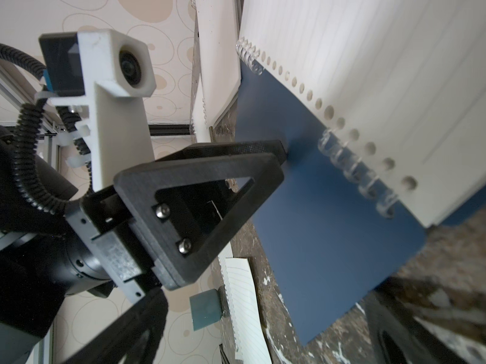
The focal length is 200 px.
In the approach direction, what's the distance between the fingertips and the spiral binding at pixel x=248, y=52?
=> 15 cm
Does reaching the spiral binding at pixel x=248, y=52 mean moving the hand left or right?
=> left
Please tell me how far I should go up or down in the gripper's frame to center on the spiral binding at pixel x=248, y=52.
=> up by 10 cm
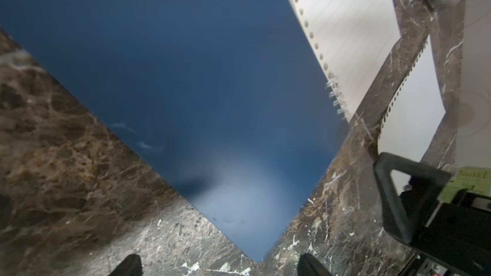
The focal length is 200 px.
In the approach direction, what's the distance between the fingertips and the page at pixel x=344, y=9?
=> 17 cm
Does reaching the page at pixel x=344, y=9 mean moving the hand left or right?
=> right
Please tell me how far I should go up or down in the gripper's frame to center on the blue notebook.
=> up by 8 cm
